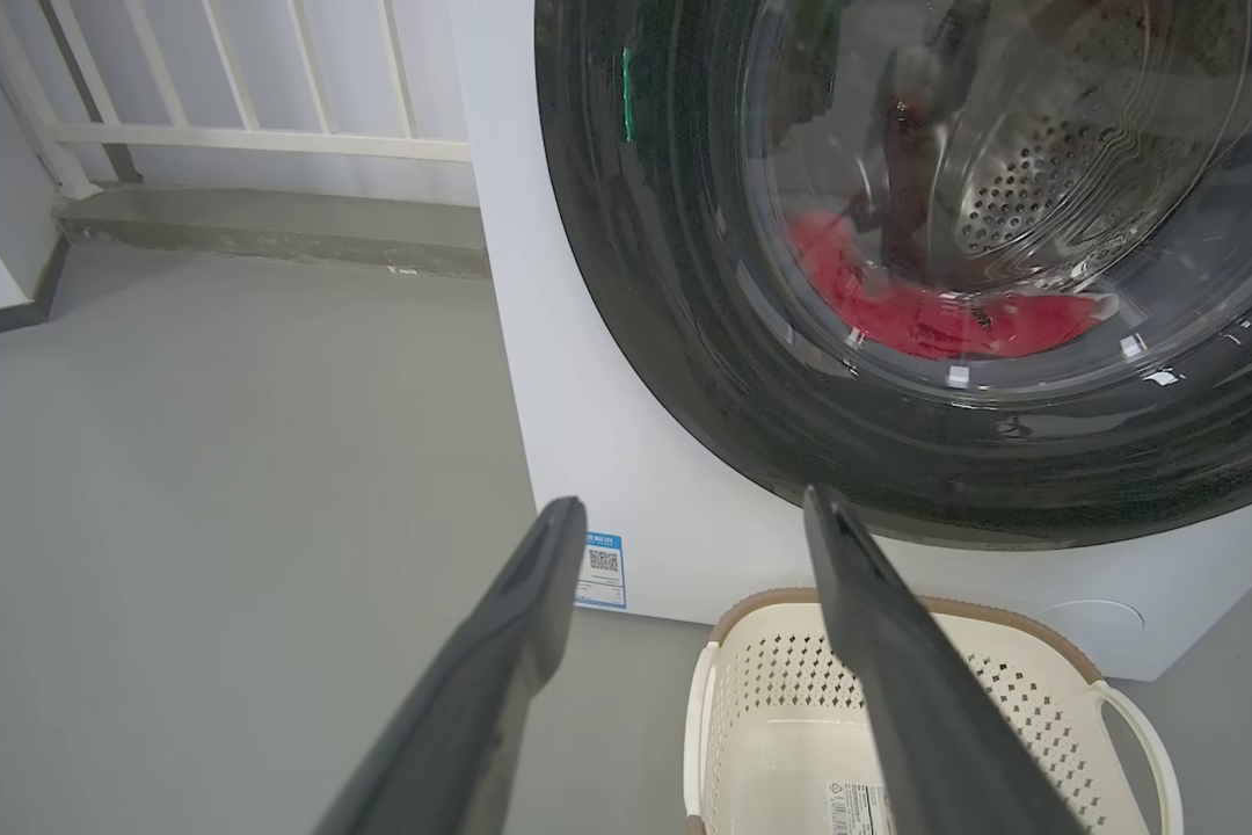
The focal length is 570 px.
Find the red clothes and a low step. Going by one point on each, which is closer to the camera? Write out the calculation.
Red clothes: pixel (921, 319), depth ~ 36.3 cm
Low step: pixel (261, 219), depth ~ 112.4 cm
Depths: 36.3 < 112.4
Closer: red clothes
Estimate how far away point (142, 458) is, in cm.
66.5
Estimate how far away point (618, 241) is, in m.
0.288
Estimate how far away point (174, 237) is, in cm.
111.3
